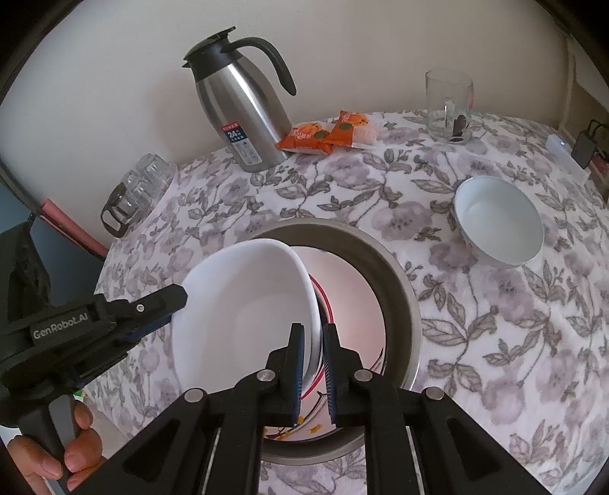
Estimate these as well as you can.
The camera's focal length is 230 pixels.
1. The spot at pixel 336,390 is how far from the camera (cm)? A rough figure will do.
Around 7 centimetres
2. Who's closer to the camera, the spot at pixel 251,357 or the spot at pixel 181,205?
The spot at pixel 251,357
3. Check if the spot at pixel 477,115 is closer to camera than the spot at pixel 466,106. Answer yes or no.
No
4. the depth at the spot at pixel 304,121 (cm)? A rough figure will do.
Around 46 centimetres
